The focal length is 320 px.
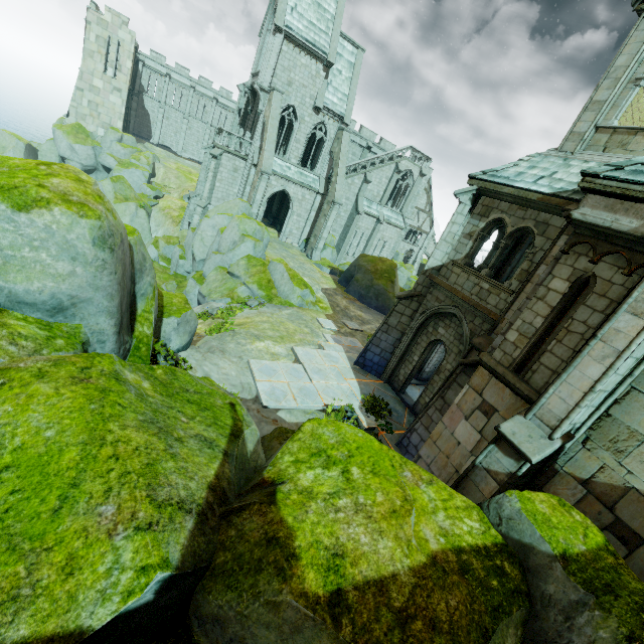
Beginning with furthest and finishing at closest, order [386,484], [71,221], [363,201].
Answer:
[363,201] > [71,221] > [386,484]

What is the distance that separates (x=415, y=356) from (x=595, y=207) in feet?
25.3

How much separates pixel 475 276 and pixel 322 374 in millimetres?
6467

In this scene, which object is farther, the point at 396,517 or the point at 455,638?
the point at 396,517

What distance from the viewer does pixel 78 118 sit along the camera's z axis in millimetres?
39656

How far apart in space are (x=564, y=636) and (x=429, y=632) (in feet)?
4.26

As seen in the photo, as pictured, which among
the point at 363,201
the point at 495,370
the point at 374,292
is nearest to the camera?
the point at 495,370

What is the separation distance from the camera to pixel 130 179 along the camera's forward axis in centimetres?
4041

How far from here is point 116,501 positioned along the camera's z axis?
2150mm

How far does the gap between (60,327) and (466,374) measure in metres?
8.81

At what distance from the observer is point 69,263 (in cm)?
437

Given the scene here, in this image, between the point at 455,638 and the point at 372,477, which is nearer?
the point at 455,638

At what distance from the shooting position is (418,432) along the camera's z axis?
9812mm

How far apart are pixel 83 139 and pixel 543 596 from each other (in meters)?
53.5

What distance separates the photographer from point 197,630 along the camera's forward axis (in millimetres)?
2227

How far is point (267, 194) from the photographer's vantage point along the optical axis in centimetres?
3031

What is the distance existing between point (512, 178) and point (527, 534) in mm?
10443

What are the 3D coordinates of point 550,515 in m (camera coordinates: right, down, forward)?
(2.36, 2.00, 3.33)

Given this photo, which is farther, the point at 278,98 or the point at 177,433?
the point at 278,98

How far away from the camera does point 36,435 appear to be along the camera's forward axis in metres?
2.18

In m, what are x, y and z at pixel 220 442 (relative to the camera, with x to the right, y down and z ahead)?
(-1.06, 1.25, 3.36)

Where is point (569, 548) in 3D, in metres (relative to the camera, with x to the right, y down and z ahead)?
(2.31, 2.13, 3.02)

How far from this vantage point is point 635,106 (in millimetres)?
10297
